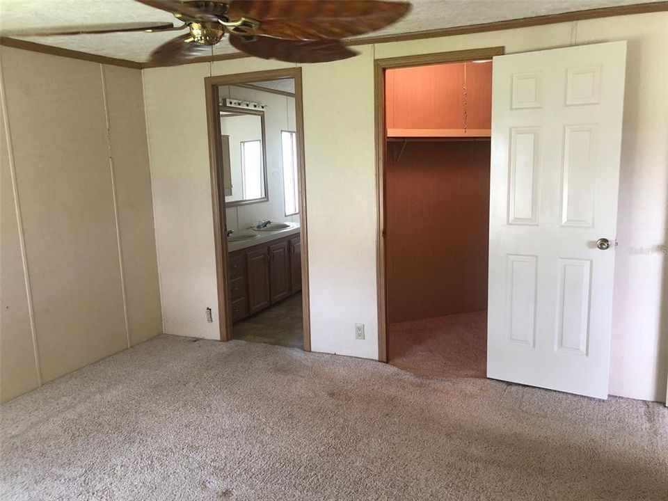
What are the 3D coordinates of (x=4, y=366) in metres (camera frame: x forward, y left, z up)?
(3.19, 2.07, -0.73)

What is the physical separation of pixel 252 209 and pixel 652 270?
12.7 feet

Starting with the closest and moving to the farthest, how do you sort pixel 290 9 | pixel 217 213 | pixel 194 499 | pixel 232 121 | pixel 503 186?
pixel 290 9 < pixel 194 499 < pixel 503 186 < pixel 217 213 < pixel 232 121

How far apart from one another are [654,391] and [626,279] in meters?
0.70

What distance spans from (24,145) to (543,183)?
3.24 m

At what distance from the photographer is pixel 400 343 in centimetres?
414

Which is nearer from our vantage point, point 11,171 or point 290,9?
point 290,9

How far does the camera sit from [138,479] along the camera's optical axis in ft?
7.94

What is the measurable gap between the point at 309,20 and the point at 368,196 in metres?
1.97

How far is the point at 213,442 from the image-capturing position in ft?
8.88

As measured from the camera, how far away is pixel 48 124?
3385mm

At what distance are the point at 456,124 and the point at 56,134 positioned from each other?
3.11 metres

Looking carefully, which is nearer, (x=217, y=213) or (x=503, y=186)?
(x=503, y=186)

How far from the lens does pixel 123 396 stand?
327 cm

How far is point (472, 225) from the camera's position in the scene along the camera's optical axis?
15.8ft

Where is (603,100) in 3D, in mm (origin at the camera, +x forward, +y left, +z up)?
(2816, -1495, 832)

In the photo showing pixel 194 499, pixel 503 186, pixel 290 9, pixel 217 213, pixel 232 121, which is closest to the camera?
pixel 290 9

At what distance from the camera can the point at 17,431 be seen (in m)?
2.87

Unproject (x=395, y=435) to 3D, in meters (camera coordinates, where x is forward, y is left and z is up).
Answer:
(2.72, -0.33, -0.99)

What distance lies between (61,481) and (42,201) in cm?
184

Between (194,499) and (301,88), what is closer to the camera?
(194,499)

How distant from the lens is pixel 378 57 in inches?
134

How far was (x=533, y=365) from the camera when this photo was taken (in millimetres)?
3201
